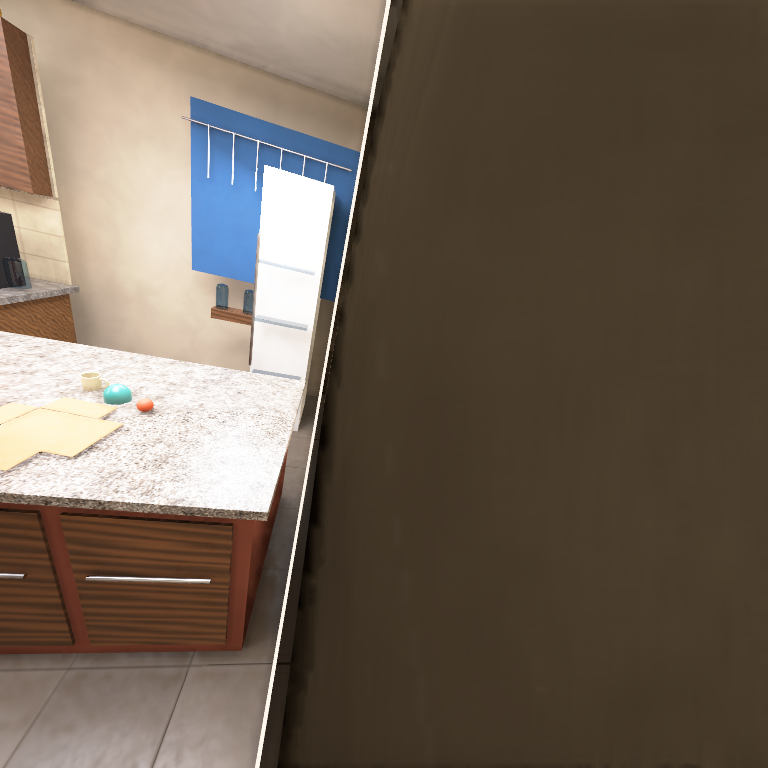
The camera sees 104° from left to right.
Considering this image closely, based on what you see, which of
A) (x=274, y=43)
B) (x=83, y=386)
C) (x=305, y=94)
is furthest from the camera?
(x=305, y=94)

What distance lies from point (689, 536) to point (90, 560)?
158.7 centimetres

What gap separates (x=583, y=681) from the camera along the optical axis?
0.08 meters

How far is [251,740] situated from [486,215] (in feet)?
6.14

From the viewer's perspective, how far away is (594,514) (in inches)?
3.30

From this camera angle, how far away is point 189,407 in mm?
1436

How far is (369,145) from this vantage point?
2917mm

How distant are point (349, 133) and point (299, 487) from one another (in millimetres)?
3216

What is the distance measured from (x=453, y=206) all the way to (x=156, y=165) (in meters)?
3.75

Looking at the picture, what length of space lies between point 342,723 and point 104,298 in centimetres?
419.8

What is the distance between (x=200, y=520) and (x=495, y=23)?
1.33 m

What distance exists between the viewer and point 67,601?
3.720 ft

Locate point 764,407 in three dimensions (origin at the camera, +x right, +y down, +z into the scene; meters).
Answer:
(0.071, 0.004, 0.056)

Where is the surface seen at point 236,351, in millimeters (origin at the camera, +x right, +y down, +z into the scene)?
(-1728, -381, 3503)

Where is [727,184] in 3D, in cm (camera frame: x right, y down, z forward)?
(7.7, -4.5, 6.7)

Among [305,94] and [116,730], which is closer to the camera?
[116,730]

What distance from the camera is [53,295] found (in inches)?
97.15

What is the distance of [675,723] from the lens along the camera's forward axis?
2.37 inches

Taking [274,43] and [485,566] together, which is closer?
[485,566]

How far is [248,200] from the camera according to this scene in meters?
2.54

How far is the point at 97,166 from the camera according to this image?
267.9 centimetres

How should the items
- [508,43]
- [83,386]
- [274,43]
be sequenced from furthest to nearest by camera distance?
[274,43]
[83,386]
[508,43]

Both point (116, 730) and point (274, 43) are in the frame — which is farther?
point (274, 43)
